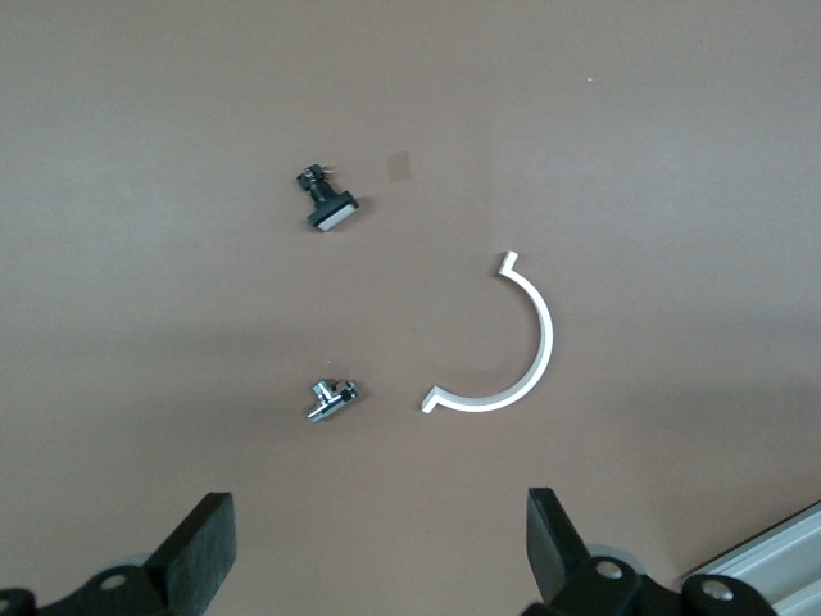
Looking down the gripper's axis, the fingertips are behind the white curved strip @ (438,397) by 36.3 cm.
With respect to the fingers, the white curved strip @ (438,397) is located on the right.
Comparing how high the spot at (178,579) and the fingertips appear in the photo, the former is lower.
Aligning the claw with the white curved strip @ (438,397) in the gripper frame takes 3.5 cm to the right and 5.9 cm down.
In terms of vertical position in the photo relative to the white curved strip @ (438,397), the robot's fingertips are further down.
